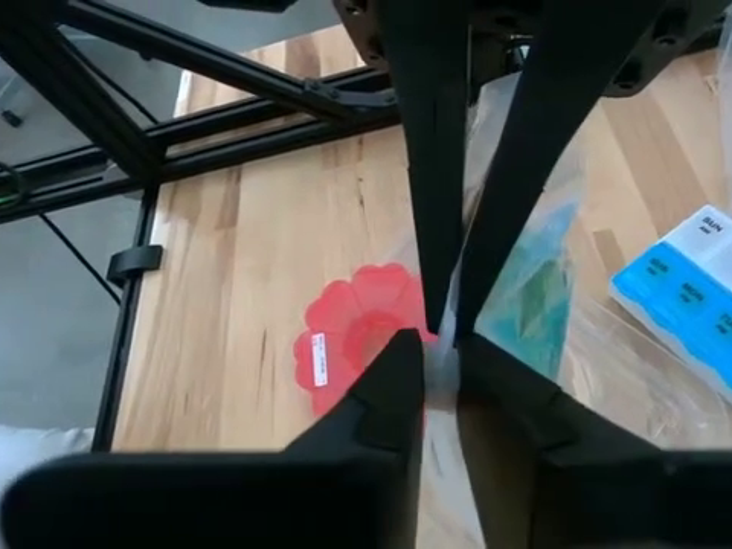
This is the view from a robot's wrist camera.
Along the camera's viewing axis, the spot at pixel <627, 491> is 4.3 cm out.
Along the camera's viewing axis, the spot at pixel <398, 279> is 36.3 cm out.
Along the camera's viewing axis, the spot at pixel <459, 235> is 10.2 cm out.
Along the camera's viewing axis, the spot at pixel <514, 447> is 6.9 cm out.
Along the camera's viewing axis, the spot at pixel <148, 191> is 54.7 cm out.
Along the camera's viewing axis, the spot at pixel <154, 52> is 40.9 cm out.
